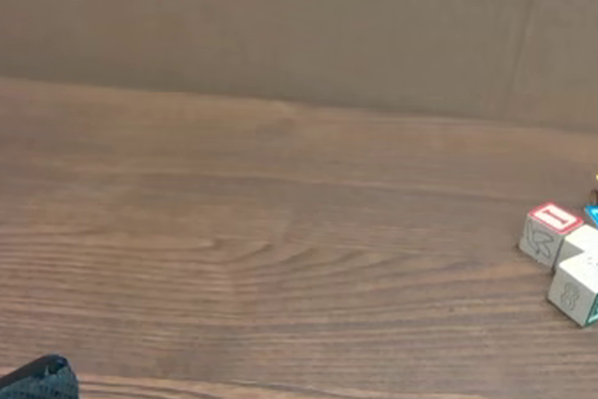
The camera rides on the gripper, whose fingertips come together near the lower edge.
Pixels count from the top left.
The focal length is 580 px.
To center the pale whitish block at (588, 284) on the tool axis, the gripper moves 13.1 centimeters to the right and 13.5 centimeters down.
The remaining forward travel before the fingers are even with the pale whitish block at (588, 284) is 21.7 centimeters.
